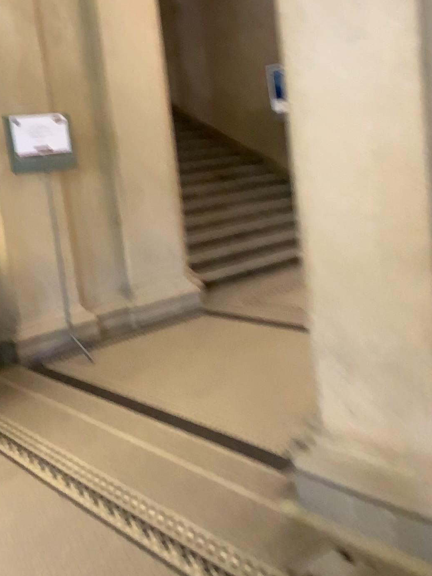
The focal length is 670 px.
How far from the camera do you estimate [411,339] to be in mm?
2186

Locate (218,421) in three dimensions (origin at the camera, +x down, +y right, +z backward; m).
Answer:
(0.70, 0.01, -3.58)

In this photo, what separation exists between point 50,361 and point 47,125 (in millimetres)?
1731

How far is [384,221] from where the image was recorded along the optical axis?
7.06ft

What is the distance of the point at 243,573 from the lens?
229cm

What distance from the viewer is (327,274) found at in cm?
237

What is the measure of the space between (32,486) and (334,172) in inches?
78.5

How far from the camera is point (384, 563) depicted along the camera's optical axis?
2274mm

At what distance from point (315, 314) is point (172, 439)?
1306 millimetres

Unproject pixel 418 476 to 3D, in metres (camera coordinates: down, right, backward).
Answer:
(0.62, 0.67, -2.26)

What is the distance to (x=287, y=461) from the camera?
306cm

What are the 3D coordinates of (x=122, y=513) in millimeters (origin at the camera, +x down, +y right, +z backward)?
(919, -382, -2758)

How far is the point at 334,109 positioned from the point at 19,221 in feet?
10.8

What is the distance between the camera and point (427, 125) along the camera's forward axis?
1.97m

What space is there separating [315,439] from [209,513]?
52 cm

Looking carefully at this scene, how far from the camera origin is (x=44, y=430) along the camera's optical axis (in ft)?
12.2

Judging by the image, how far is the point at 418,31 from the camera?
1.92 meters
